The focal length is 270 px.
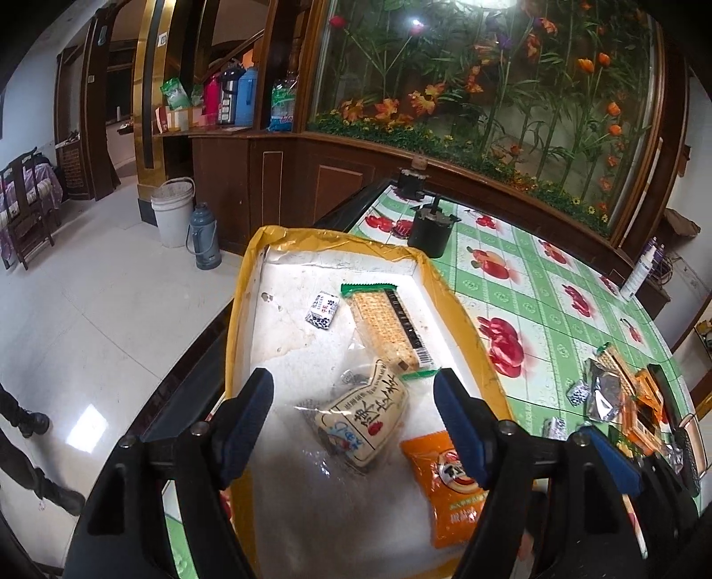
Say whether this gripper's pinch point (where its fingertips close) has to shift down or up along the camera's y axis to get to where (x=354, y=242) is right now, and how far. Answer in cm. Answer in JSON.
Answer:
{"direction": "up", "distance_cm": 9.6}

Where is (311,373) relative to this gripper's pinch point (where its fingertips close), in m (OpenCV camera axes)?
(-0.032, 0.022, 0.073)

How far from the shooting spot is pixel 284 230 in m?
0.26

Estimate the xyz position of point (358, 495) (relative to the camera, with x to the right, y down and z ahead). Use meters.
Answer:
(0.003, 0.125, 0.142)

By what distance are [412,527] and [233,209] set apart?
155.5 centimetres

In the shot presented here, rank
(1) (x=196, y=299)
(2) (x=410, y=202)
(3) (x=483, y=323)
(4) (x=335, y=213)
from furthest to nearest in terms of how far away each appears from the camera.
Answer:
(1) (x=196, y=299)
(2) (x=410, y=202)
(4) (x=335, y=213)
(3) (x=483, y=323)

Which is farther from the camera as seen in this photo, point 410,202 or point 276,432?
point 410,202

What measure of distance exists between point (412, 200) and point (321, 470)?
21.38 inches

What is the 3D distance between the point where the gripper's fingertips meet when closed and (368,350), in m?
0.09

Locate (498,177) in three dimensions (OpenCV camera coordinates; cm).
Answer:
(69.8, -58.9, 109.1)

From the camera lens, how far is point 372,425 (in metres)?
0.15

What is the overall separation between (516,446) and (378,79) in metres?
1.41

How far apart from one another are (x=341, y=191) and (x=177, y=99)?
123.8 centimetres

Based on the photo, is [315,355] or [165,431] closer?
[165,431]

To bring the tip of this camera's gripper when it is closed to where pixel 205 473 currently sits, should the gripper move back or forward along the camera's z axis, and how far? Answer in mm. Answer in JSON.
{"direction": "back", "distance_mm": 78}

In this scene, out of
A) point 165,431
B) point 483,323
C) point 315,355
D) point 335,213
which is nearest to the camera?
point 165,431

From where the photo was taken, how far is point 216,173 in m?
1.24

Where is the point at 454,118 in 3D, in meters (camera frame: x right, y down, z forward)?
(0.464, -0.835, 1.004)

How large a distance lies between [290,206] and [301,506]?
1.49m

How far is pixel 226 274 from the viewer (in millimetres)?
1403

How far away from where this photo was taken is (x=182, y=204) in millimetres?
1350

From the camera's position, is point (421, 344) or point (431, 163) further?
point (431, 163)

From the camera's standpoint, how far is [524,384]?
0.23 m

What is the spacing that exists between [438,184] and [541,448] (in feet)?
4.24

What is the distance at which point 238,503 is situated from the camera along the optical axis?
100 millimetres

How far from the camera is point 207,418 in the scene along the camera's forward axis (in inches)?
6.27

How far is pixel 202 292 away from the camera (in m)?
1.27
